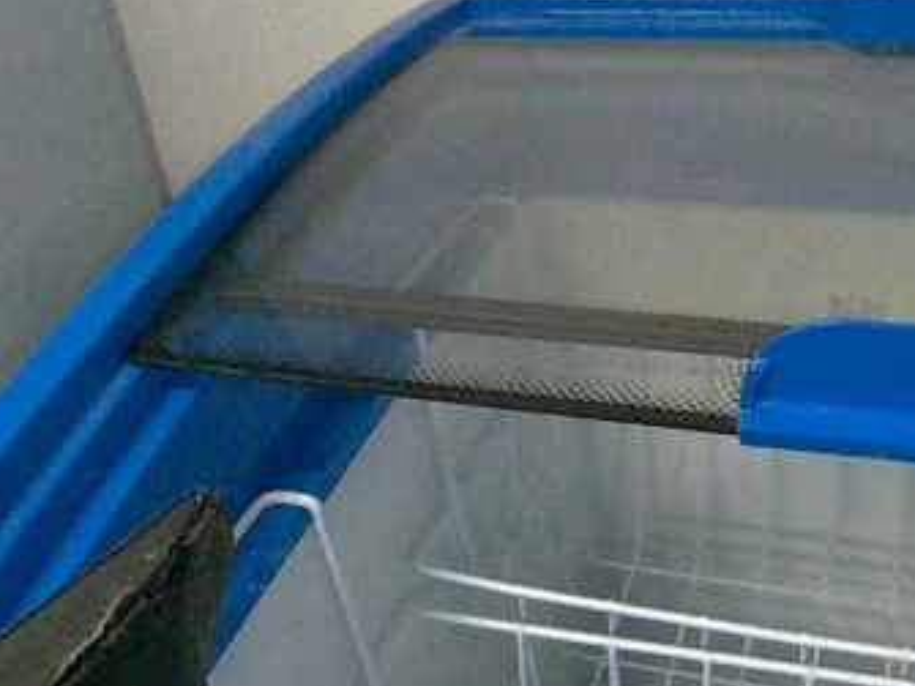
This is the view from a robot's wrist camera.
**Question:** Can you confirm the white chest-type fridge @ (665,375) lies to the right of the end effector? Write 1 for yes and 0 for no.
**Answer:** 1

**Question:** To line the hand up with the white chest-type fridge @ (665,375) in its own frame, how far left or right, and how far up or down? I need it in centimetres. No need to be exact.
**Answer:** right 2 centimetres; down 10 centimetres

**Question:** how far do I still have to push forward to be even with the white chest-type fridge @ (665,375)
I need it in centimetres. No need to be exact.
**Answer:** 18 centimetres

